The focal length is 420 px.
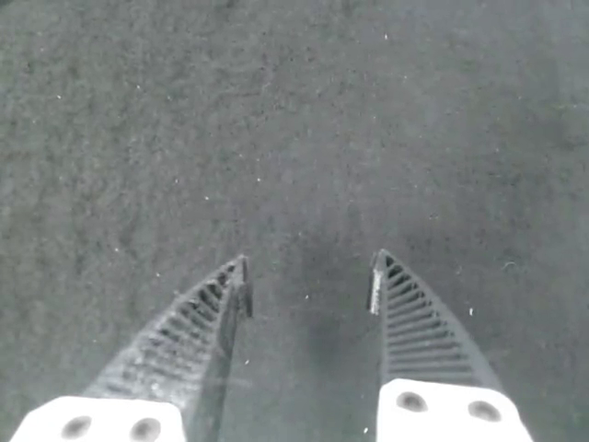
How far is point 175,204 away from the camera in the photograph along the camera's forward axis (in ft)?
0.529

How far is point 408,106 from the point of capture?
0.566ft

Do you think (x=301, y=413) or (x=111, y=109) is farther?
(x=111, y=109)

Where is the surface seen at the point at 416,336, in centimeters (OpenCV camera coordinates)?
(2.9, 2.7, 9.4)

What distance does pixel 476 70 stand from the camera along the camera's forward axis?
177mm

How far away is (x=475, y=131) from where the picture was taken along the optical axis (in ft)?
0.560

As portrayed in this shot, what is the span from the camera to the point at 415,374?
0.086 metres

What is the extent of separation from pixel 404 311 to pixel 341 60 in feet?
0.379

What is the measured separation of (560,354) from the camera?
0.152 meters

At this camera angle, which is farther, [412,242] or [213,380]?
[412,242]

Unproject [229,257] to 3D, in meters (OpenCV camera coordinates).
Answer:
(-0.023, 0.016, 0.157)

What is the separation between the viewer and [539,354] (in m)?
0.152

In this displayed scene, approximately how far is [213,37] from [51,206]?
3.72 inches

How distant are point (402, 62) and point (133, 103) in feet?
0.370

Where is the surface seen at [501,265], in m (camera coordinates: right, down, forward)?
(0.080, 0.019, 0.159)

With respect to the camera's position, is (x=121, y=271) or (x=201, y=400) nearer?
(x=201, y=400)

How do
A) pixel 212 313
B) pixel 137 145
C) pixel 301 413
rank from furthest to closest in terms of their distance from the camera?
1. pixel 137 145
2. pixel 301 413
3. pixel 212 313

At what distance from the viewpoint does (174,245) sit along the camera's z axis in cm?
15.8

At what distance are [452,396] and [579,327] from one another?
0.364 feet

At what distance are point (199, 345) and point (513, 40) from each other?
178 mm

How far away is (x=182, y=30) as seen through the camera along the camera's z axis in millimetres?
178

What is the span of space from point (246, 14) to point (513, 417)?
172mm

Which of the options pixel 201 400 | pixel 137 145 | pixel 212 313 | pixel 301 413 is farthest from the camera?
pixel 137 145
